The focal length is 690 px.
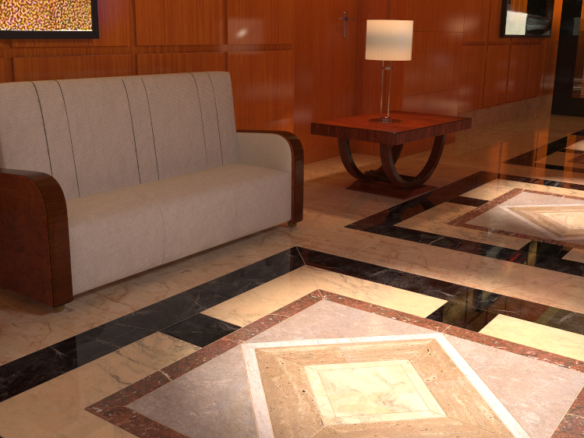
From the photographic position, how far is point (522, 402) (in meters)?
2.32

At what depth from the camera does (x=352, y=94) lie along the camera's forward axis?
6736mm

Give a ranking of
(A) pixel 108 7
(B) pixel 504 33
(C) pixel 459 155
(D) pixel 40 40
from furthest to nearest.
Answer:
(B) pixel 504 33, (C) pixel 459 155, (A) pixel 108 7, (D) pixel 40 40

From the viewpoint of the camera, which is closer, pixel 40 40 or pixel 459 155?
pixel 40 40

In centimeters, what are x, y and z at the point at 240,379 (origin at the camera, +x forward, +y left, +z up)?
(245, 18, -56)

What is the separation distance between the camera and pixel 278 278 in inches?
135

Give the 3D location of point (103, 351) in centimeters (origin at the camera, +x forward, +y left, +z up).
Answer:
(264, 72, -50)

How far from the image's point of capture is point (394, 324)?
9.56ft

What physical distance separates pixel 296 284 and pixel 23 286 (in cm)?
123

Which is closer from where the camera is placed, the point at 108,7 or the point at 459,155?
the point at 108,7

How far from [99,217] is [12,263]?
16.7 inches

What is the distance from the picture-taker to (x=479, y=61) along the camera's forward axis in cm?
824

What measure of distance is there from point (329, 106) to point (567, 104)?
17.7ft

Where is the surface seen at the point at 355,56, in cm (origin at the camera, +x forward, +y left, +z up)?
(667, -62, 158)

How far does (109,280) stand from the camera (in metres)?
3.15

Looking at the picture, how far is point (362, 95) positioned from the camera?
22.0 ft

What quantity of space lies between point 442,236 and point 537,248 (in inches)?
21.4

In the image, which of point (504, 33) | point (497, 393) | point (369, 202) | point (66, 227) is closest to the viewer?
point (497, 393)

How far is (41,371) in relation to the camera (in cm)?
248

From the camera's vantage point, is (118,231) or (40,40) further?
(40,40)

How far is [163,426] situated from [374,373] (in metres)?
0.78

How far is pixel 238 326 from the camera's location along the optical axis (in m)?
2.88

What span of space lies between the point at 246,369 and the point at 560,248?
2270mm
